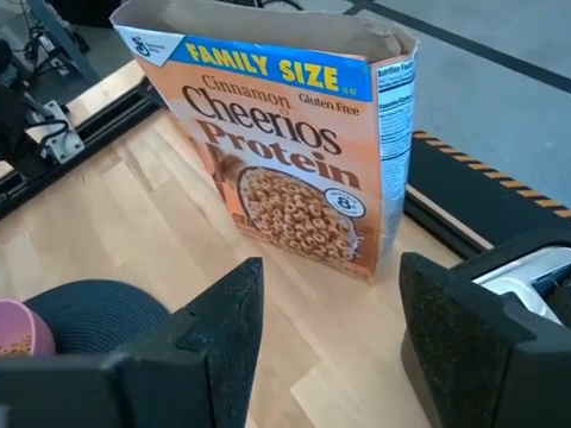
What's the z-distance of the surface at 488,124 from the camera in cm? No need to be exact. Return JSON.
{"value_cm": 153}
Pick the nearer of the surface at 50,56 and the surface at 159,18. Return JSON.
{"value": "surface at 159,18"}
which one is more distant the surface at 102,246 or the surface at 526,150
Return JSON.
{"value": "surface at 526,150"}
Say the depth of the surface at 43,219. (in cm) No need to be exact. Return JSON.
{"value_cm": 64}
